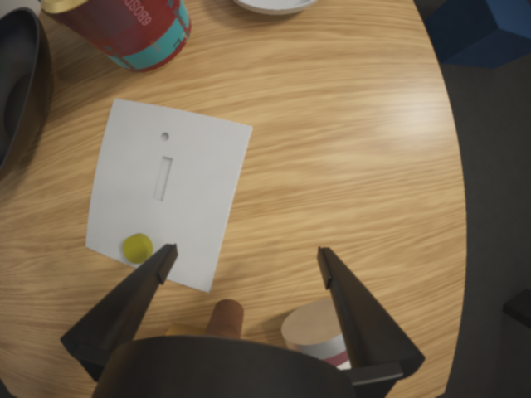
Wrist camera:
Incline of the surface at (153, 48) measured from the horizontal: 90 degrees
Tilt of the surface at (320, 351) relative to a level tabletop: 12 degrees
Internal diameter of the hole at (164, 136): 0.7 centimeters
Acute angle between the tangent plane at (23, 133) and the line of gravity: 20 degrees
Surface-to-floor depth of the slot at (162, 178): 0.4 centimeters
